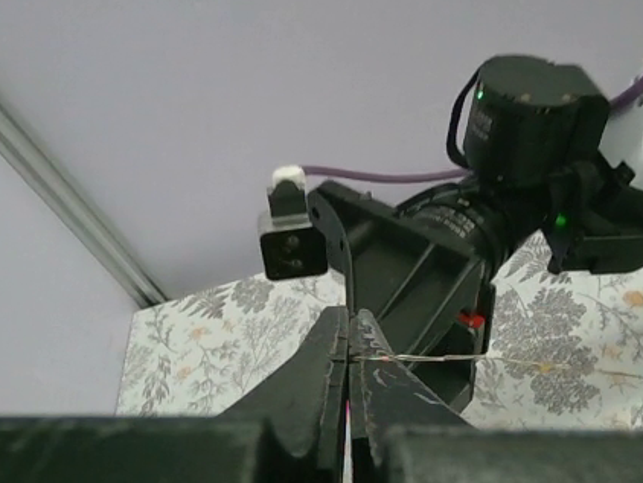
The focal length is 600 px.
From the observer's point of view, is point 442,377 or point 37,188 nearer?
point 442,377

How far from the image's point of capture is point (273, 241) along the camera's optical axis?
0.366m

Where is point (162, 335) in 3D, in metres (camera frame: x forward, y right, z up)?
(0.781, -0.206, -0.123)

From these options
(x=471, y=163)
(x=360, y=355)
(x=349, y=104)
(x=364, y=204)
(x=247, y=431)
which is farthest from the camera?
(x=349, y=104)

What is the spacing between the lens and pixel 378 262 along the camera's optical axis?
0.277 meters

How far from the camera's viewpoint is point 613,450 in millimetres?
32

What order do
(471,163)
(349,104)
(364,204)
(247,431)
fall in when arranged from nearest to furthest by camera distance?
(247,431) → (364,204) → (471,163) → (349,104)

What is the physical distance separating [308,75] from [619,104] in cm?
38.4

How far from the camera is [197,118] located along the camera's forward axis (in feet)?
2.238

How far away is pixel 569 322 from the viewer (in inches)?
23.00

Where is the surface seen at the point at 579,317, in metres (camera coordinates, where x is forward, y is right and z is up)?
(0.583, 0.261, -0.077)

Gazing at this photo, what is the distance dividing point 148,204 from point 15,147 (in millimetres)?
160

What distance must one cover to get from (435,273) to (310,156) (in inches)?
18.98

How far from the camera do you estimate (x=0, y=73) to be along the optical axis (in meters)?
0.632

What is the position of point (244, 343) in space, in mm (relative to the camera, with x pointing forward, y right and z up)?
(720, -92, -123)

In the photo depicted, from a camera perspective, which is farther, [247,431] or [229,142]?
[229,142]

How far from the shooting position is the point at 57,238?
720mm

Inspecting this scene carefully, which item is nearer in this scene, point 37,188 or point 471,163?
point 471,163

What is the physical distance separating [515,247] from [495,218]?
0.029 metres

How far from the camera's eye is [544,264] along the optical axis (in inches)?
25.30

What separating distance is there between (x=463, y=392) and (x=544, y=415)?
26.9cm

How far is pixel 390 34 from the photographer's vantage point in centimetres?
63.0

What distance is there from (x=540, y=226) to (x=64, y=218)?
58.3cm
